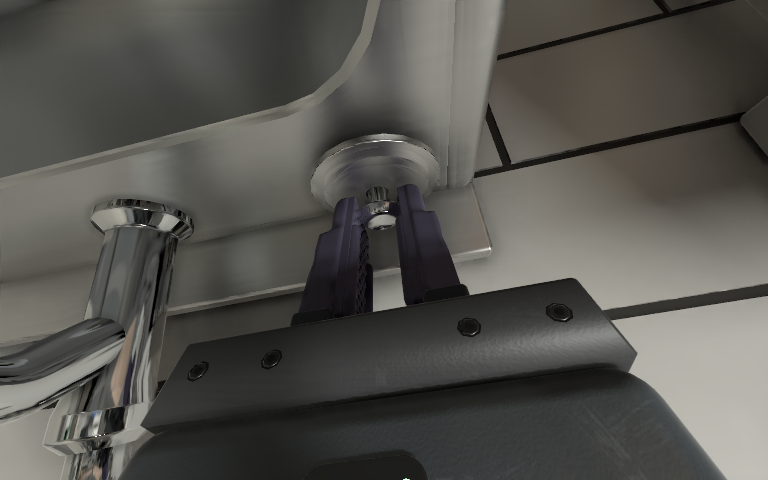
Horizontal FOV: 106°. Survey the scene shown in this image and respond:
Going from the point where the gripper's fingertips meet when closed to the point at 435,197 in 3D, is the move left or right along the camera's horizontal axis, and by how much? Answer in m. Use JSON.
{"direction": "right", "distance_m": 0.034}

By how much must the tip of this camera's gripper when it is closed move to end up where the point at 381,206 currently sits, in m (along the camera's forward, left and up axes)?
(-0.016, 0.000, 0.002)

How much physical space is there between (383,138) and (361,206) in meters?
0.05

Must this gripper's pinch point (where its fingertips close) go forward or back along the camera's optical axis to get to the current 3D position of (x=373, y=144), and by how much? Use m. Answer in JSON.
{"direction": "back", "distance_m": 0.030}

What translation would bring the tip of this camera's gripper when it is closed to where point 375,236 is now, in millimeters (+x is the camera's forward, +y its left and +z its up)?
(33, 4, -11)

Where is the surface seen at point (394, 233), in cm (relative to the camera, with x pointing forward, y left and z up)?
(18.5, -0.7, 0.4)

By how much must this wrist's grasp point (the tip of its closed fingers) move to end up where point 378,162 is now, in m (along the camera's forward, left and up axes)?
(-0.022, 0.001, 0.022)

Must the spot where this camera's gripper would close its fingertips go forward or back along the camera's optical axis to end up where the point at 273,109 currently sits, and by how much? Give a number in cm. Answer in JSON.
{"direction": "back", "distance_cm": 3.2}

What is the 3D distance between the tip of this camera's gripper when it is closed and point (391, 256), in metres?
0.04

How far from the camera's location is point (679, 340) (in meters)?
0.15

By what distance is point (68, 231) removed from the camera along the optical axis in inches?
6.91

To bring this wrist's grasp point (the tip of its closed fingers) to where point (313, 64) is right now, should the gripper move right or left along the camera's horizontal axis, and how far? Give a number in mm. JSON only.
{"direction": "left", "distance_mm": 28}

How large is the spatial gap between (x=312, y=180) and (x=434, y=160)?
0.194 ft

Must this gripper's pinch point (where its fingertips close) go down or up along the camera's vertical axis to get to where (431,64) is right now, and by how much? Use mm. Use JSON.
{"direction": "up", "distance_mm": 52}

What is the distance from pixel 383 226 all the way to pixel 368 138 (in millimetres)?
44

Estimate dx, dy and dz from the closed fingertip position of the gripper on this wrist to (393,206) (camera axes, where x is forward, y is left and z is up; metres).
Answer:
(-0.014, -0.006, 0.003)

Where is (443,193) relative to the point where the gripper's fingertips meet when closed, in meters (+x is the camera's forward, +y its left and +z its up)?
(0.036, -0.040, 0.017)

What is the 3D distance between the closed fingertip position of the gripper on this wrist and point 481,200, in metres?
0.08

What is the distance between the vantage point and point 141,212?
15.7cm

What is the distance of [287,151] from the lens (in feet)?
0.46
